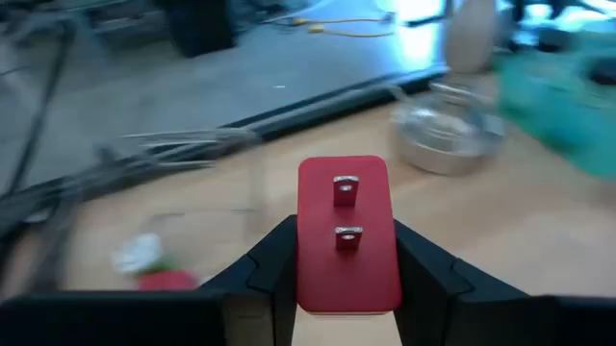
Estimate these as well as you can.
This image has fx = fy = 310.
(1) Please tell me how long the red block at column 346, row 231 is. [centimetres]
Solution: ~4.5 cm.
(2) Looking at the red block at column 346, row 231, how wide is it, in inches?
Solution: ~1.1 in.
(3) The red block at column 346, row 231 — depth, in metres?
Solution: ~0.078 m.
